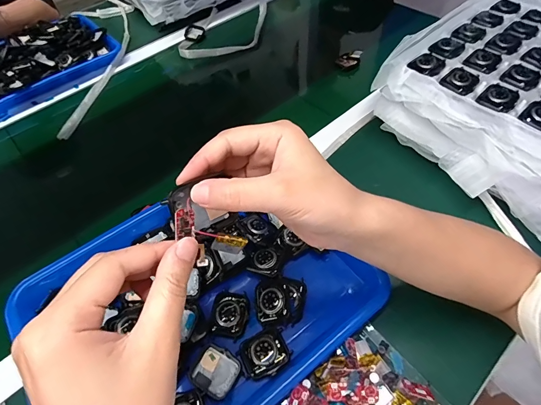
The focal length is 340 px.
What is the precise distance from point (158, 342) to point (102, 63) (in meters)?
0.663

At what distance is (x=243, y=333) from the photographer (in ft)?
1.128

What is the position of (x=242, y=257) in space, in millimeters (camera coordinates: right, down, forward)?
(-31, 59, 377)

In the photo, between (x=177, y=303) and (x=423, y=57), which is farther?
(x=423, y=57)

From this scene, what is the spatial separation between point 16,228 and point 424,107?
1.043 m

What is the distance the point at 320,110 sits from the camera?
1.100 m

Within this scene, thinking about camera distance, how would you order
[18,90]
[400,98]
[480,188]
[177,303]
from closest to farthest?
[177,303], [480,188], [400,98], [18,90]

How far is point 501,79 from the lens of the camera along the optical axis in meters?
0.419

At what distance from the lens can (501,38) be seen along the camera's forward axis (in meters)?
0.460

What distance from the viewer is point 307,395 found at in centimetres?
30.4

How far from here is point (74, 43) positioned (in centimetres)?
63.2

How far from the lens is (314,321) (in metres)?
0.355

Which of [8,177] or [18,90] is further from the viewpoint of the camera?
[8,177]

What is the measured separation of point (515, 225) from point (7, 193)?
1125 mm

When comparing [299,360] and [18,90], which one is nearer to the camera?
[299,360]

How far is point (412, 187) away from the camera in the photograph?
1.514 ft

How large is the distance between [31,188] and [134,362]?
3.391 ft

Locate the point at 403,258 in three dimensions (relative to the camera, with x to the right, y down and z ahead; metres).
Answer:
(0.100, 0.041, 0.262)

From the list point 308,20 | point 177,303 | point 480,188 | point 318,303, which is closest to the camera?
point 177,303

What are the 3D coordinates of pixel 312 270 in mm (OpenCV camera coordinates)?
(46, 72, 376)

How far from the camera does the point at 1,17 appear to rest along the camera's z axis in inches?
27.85

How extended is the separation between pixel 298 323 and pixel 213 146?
219 mm

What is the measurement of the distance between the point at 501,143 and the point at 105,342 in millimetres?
434
